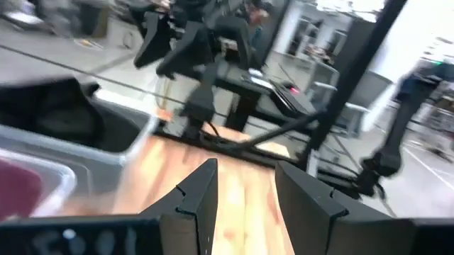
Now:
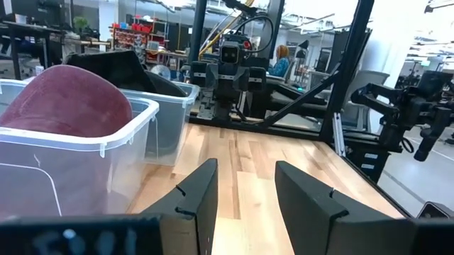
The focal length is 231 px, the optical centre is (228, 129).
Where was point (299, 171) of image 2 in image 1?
on the gripper
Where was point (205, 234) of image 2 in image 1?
on the gripper
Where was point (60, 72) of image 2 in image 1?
out of view
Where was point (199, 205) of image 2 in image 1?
on the gripper
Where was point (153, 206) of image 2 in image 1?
on the gripper
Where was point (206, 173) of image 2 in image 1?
on the gripper
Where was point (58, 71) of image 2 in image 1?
out of view
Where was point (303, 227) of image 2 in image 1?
on the gripper
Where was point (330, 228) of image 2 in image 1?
on the gripper
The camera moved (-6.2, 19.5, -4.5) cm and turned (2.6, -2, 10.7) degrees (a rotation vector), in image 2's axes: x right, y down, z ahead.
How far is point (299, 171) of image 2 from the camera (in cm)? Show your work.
Same point in image 1: it moves with the camera, so can't triangulate
Estimated depth ≈ 9.2 cm
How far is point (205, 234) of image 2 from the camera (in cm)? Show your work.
Same point in image 1: it moves with the camera, so can't triangulate
Estimated depth ≈ 7.4 cm
